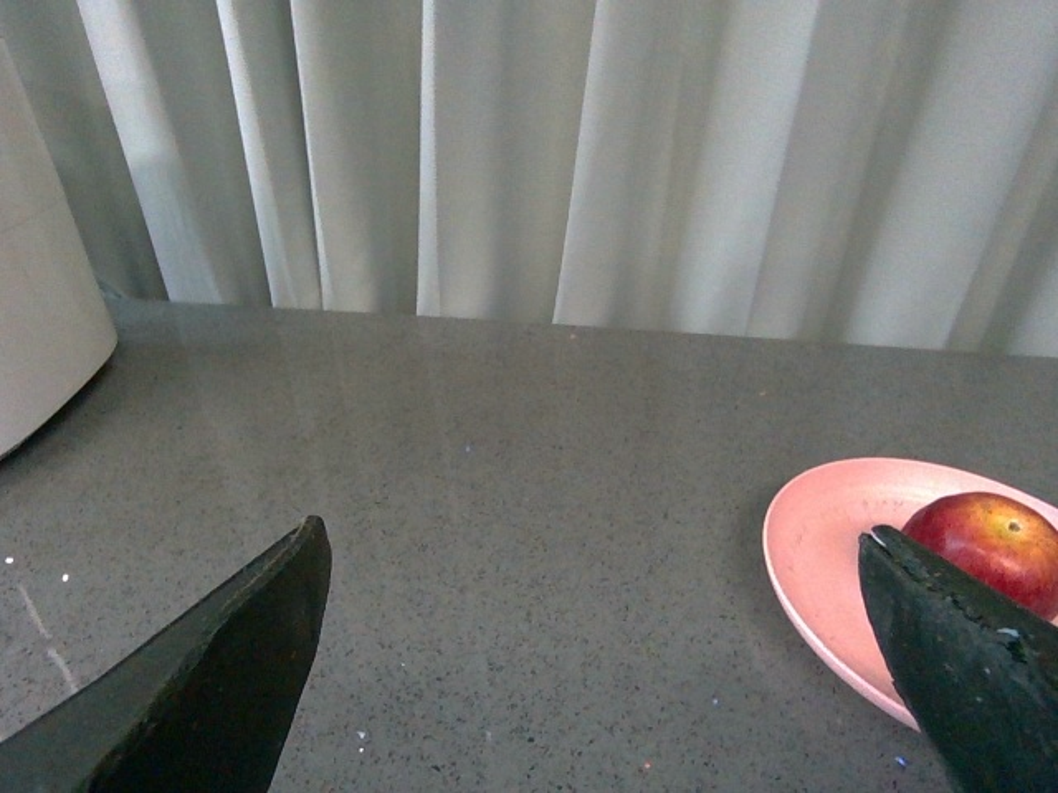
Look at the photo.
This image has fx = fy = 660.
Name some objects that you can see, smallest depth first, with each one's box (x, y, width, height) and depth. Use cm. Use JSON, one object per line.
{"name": "red apple", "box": [904, 492, 154, 129], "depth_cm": 34.2}
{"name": "pink plate", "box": [764, 458, 294, 271], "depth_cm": 45.0}
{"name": "white cylindrical object", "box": [0, 38, 116, 418], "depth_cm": 55.4}
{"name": "white curtain", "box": [0, 0, 1058, 355], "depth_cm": 61.4}

